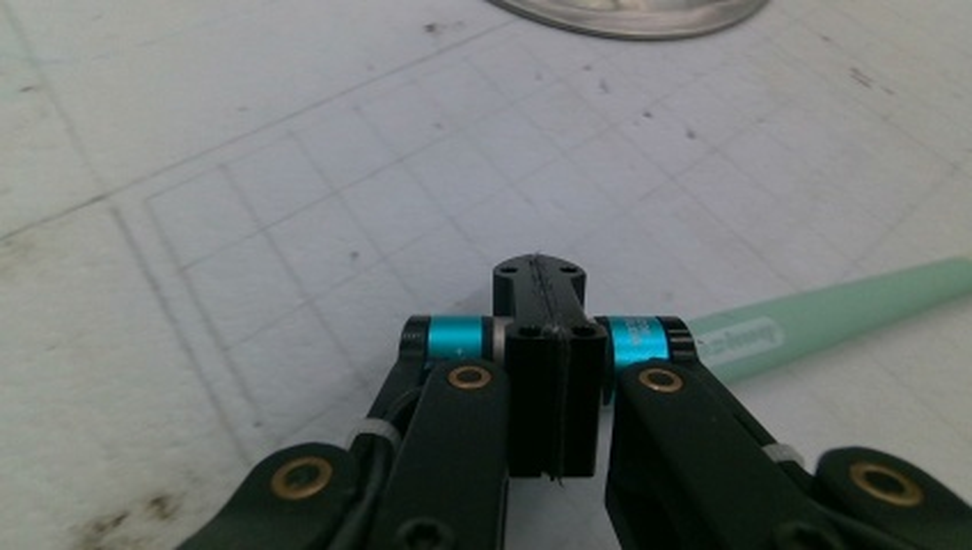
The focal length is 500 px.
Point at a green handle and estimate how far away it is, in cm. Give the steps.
Location: (826, 319)
Edges: (828, 287), (841, 341)
Size in the image = √((841 - 828)² + (341 - 287)²) = 56 px
True size ≈ 1.4 cm
Depth = focal length × true size / size in the image = 500 × 1.4 / 56 = 12.5 cm
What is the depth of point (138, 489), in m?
0.09
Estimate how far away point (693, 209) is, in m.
0.14
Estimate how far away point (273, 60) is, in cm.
15.1
